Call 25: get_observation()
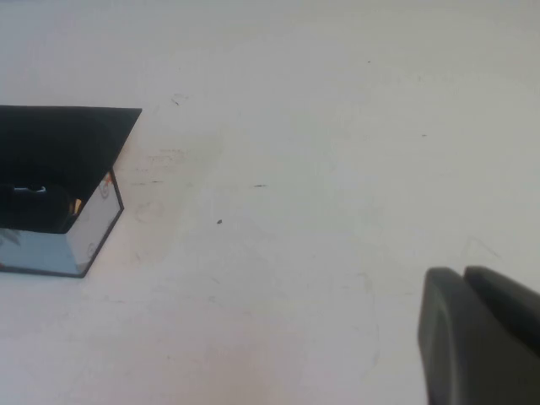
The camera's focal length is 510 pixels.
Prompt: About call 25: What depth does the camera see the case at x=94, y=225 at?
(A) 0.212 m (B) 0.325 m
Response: B

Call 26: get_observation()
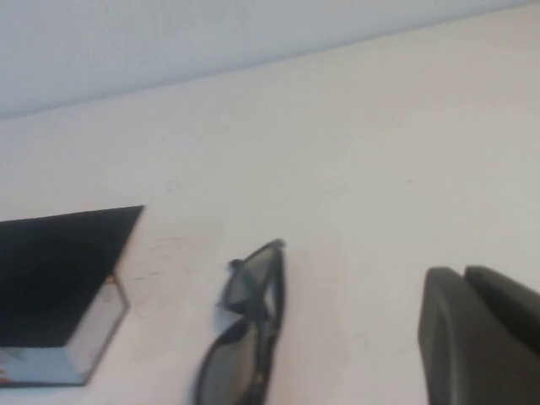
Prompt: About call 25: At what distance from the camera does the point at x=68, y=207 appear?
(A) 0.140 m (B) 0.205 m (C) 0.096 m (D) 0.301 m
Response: D

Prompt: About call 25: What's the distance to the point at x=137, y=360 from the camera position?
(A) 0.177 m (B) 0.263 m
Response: B

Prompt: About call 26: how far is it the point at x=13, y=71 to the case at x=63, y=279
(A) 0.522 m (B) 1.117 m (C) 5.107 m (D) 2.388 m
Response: A

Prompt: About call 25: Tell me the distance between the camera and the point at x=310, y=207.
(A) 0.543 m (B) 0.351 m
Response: B

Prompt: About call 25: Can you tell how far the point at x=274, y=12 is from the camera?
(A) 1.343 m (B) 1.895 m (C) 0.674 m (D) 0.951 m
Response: C

